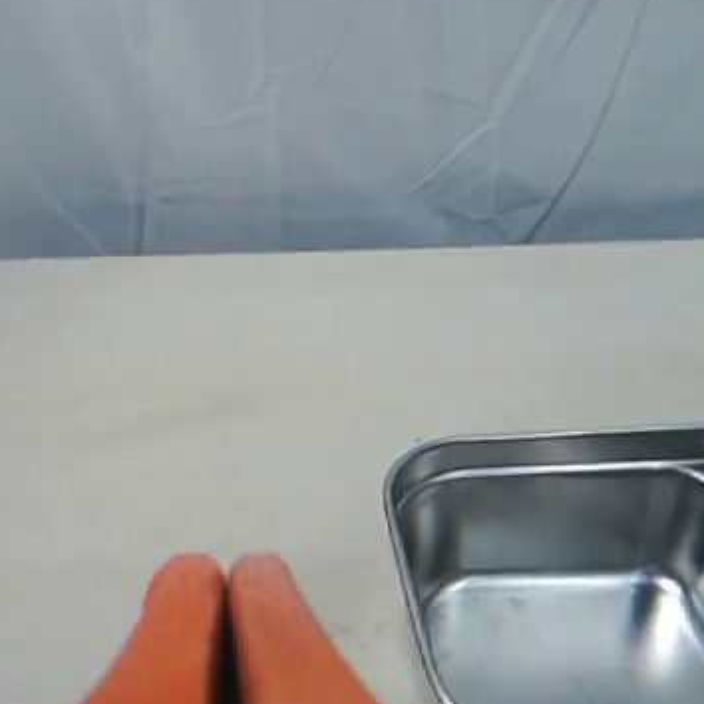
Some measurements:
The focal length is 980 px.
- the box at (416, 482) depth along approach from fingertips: 23 cm
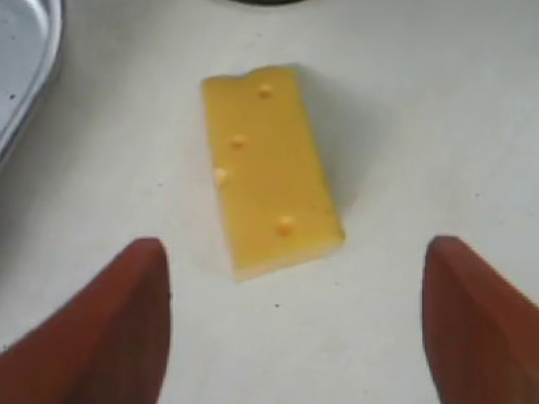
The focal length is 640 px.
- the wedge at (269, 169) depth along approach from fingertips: 7 cm
